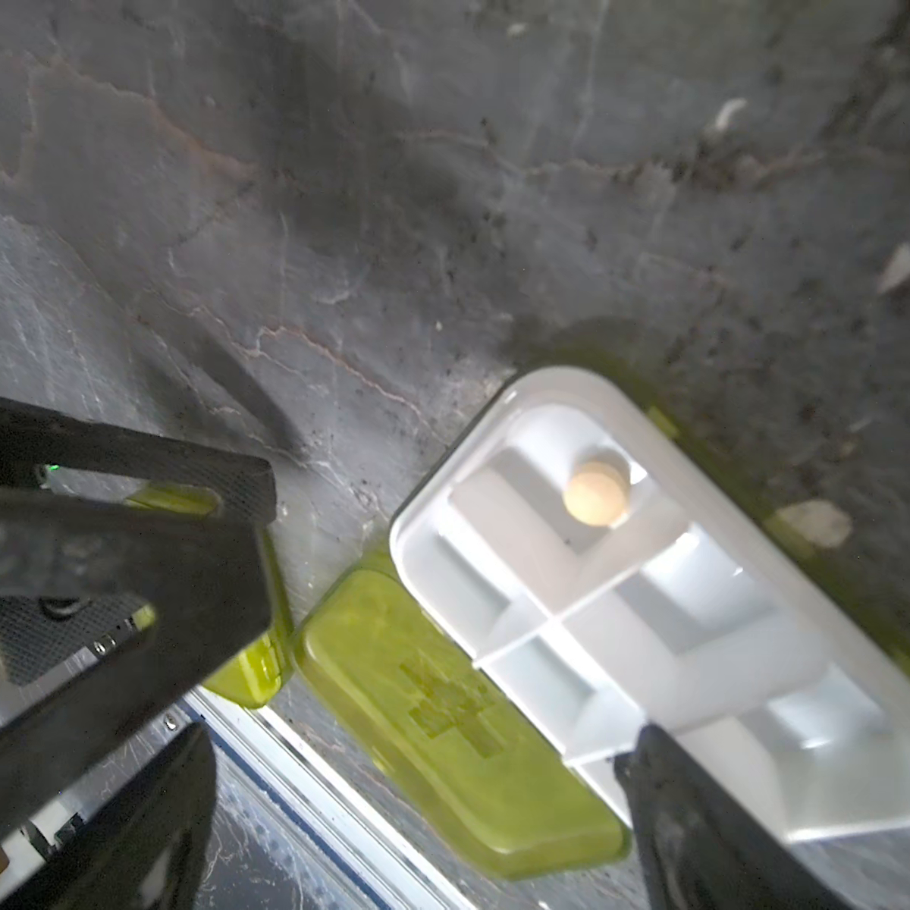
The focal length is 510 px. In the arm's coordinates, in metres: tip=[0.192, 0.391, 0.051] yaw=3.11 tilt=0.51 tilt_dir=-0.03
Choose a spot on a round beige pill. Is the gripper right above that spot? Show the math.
Round beige pill: at (595, 492)
Where the gripper would land: (489, 650)
Offset right in the picture ≈ 0.017 m
Offset up in the picture ≈ 0.040 m
Picture right, in the arm's axes = (cos(yaw), sin(yaw)) = (cos(3.11), sin(3.11)) = (-1.000, 0.032)
Picture up, in the arm's axes = (-sin(yaw), cos(yaw)) = (-0.032, -1.000)
Move = offset right × picture right + offset up × picture up = 0.017 × (-1.000, 0.032) + 0.040 × (-0.032, -1.000) = (-0.018, -0.039) m
New position = tip + move = (0.192, 0.391) + (-0.018, -0.039) = (0.174, 0.352) m
Distance to move = √((-0.018)² + (-0.039)²) = 0.043 m
Lined up (within 0.02 m)? 0.043 ≥ 0.02, so no
